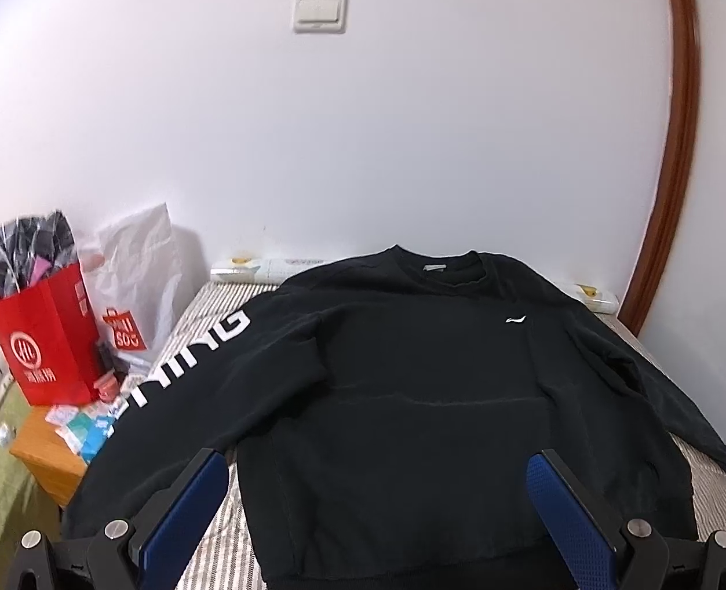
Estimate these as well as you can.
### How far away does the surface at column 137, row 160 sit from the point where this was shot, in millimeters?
566 mm.

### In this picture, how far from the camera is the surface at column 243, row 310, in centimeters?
53.6 cm.

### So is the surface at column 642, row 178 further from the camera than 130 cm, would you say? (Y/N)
N.

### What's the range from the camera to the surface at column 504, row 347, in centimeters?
50.4 cm.

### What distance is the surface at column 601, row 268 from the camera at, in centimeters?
68.2 cm.

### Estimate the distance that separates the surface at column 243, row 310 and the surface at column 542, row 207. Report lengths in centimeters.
57.4 cm.

